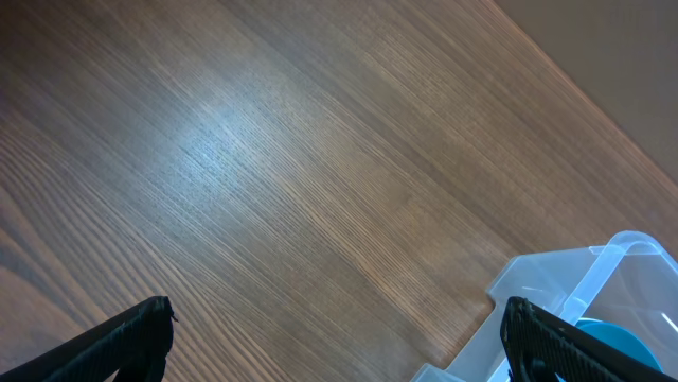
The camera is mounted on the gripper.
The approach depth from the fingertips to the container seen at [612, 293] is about 18.7 cm.
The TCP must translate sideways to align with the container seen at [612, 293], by 26.9 cm to the right.
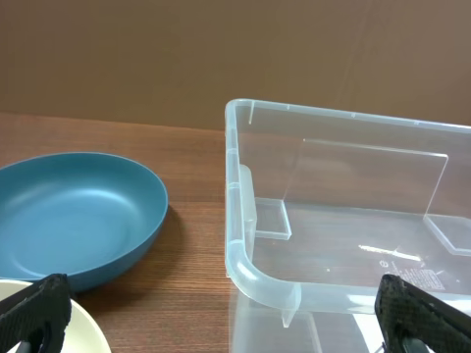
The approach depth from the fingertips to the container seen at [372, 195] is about 30.3 cm.
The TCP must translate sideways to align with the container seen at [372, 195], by 19.8 cm to the right.
